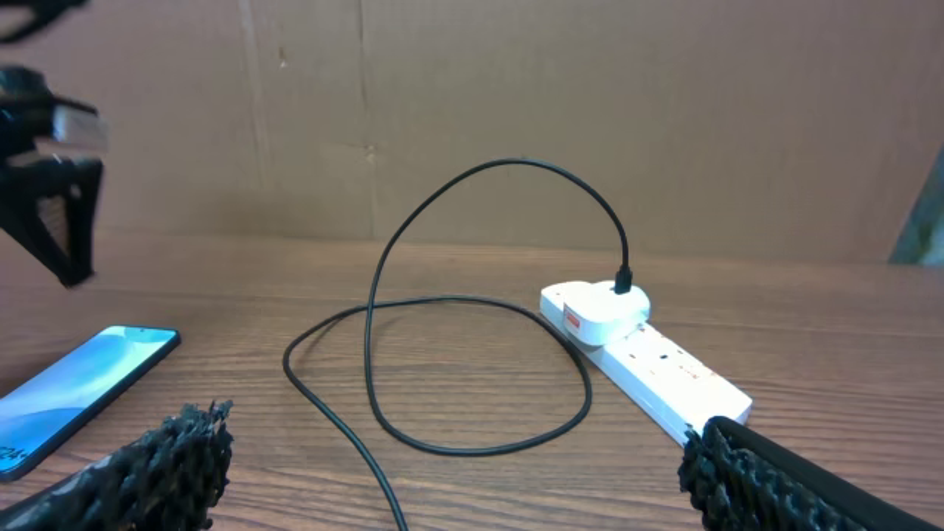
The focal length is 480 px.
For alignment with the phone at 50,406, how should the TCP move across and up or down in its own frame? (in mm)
305 left, 167 down
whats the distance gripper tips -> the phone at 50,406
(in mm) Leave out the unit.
400
